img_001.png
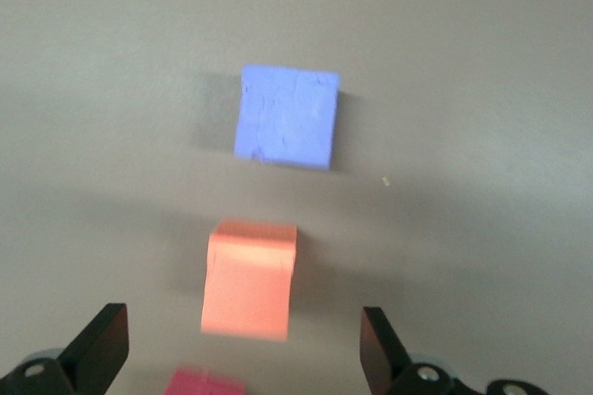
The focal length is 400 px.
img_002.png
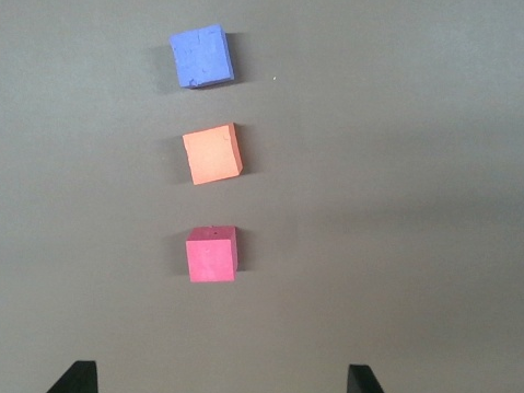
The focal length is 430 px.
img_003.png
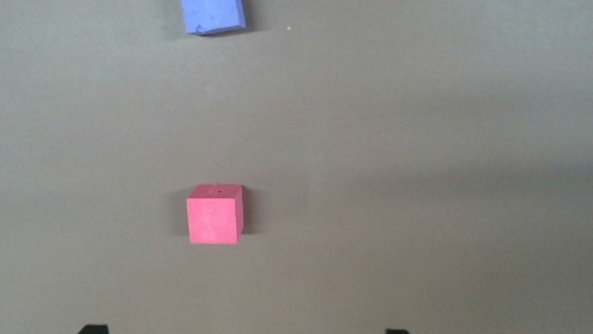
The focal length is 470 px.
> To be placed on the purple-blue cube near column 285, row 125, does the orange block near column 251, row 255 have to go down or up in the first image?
Up.
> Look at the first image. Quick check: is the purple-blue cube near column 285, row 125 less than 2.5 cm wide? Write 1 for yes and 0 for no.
0
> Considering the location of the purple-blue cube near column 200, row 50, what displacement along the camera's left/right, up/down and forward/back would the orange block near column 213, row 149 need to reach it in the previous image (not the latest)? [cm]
1.3 cm to the left, 10.9 cm up, 2.6 cm back.
